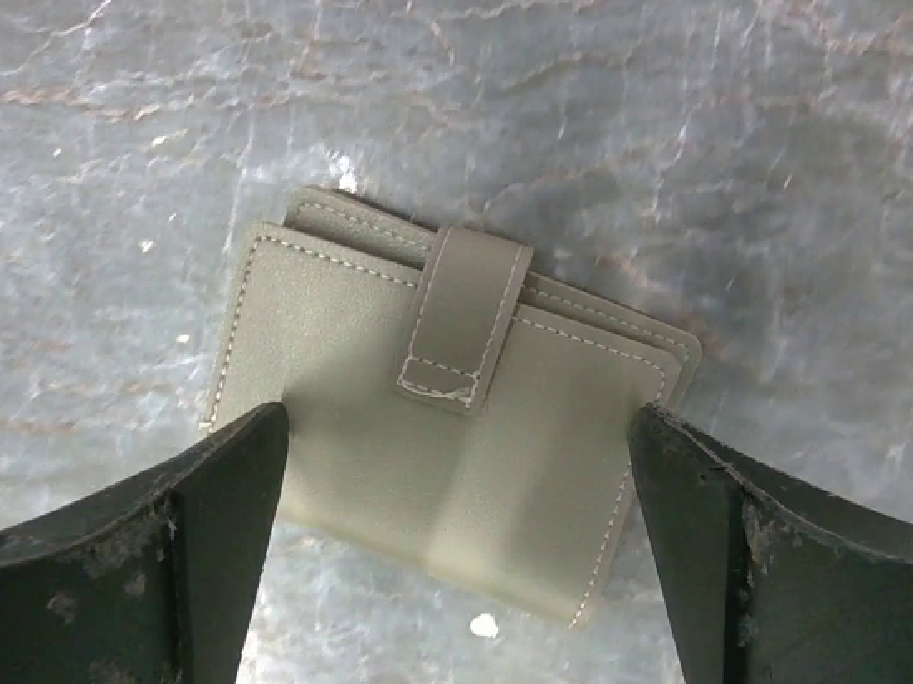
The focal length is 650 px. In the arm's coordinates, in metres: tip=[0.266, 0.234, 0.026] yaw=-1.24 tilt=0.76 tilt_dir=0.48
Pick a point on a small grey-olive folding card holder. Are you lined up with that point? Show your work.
Small grey-olive folding card holder: pixel (462, 392)
Spot straight below the gripper: (457, 417)
Error right in the picture ~ 0.001 m
Error up in the picture ~ 0.006 m
Picture right, in the arm's axes = (cos(yaw), sin(yaw)) = (cos(-1.24), sin(-1.24)) = (0.325, -0.946)
Picture up, in the arm's axes = (-sin(yaw), cos(yaw)) = (0.946, 0.325)
Move = error right * picture right + error up * picture up = 0.001 * (0.325, -0.946) + 0.006 * (0.946, 0.325) = (0.006, 0.001) m
Goal = tip + move = (0.266, 0.234) + (0.006, 0.001) = (0.272, 0.235) m
Distance to move = sqrt(0.006**2 + 0.001**2) = 0.006 m
Lined up (within 0.02 m)? 0.006 < 0.02, so yes
